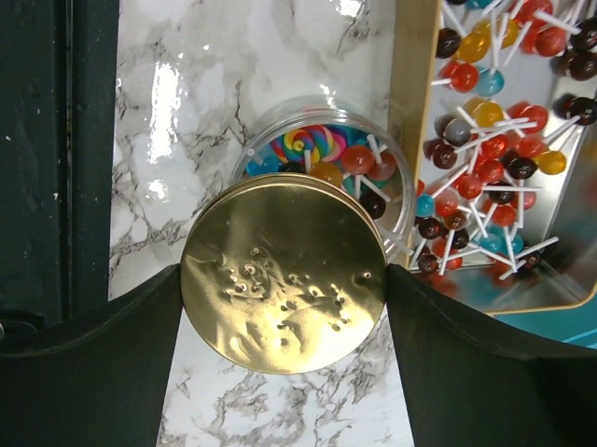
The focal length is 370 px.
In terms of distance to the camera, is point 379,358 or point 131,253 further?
point 379,358

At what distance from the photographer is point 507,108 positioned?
205 mm

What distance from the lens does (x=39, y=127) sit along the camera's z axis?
0.195 metres

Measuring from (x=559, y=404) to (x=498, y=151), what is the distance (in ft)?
0.598

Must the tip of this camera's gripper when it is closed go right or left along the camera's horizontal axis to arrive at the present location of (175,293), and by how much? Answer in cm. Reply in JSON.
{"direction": "left", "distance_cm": 3.9}

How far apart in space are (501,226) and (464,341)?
182mm

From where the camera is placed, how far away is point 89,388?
0.259 feet

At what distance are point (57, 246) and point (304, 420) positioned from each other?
0.247m

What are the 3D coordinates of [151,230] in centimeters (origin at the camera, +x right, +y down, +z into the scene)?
(-9.3, 0.3, 22.7)

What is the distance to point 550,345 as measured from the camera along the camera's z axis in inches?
2.68

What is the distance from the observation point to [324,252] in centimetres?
13.6

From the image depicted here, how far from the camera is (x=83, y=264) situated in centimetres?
23.9

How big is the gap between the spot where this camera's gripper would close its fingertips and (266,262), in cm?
1.6

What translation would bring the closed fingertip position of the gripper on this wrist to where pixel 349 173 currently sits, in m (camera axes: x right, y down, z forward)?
(0.030, -0.046, 0.037)

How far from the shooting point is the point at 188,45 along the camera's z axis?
0.181 m

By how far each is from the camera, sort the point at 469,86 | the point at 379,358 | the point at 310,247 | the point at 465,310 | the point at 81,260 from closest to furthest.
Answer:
1. the point at 465,310
2. the point at 310,247
3. the point at 469,86
4. the point at 81,260
5. the point at 379,358

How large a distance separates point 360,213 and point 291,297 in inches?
1.64

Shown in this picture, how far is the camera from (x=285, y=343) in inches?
5.79

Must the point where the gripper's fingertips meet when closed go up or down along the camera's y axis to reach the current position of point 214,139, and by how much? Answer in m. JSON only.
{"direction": "up", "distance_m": 0.068}

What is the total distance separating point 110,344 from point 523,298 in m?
0.230

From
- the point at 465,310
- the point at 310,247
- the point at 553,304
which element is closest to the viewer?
the point at 465,310

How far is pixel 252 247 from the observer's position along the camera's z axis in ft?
0.439

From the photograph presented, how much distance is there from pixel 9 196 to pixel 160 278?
15.2 cm

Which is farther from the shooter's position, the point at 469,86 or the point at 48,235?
the point at 48,235

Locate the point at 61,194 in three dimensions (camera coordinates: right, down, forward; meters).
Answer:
(-0.142, -0.019, 0.215)

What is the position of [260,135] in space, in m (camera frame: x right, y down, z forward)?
(-0.022, -0.048, 0.196)

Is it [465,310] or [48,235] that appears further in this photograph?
[48,235]
